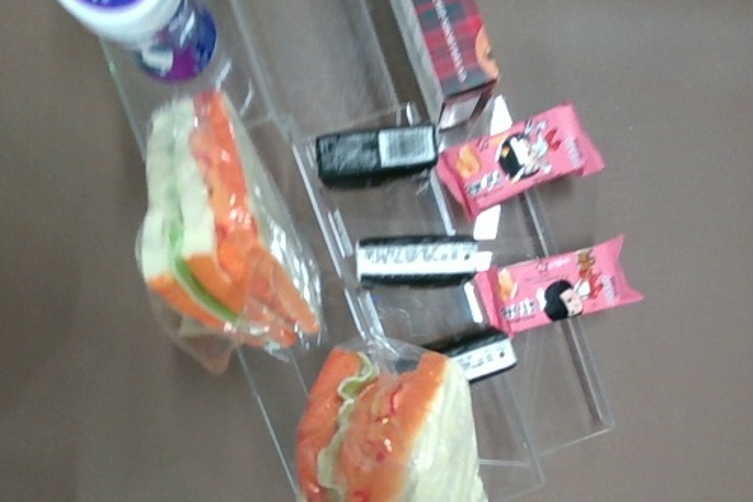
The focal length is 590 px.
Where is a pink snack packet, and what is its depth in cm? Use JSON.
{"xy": [489, 170], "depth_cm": 42.8}
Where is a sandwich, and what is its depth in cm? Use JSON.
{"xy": [387, 437], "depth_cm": 14.9}
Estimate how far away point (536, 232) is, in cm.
49.4
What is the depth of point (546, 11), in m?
0.487
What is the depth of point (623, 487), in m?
0.523
